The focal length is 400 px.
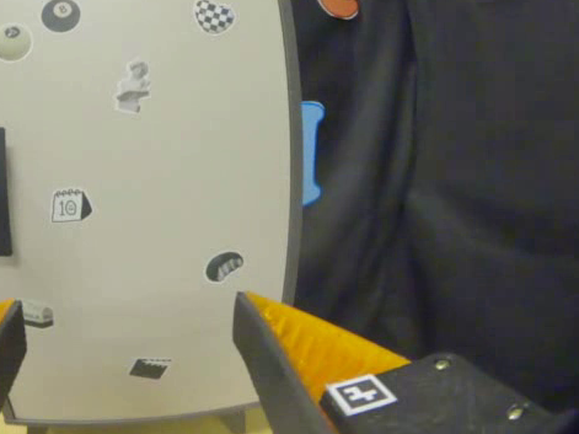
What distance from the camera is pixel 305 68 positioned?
2.813 feet

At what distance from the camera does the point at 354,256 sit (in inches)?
41.36

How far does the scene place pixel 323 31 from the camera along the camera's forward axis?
2.813ft

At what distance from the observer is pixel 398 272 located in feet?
3.62

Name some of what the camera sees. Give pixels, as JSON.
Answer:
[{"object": "small cabinet", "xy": [146, 94]}]

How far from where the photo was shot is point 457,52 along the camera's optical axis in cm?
85.6

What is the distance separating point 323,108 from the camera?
2.965 ft

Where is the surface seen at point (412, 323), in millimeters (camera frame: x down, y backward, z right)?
(347, -1077, 372)

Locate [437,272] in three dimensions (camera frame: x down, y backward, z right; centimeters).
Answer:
(17.5, -100.4, 39.8)

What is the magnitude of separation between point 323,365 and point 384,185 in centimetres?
95.3

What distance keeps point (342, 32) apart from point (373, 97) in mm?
193

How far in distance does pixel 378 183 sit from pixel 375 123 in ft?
0.57

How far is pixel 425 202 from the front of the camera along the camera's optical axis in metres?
1.01

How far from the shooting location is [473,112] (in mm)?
868

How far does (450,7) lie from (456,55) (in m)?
0.14
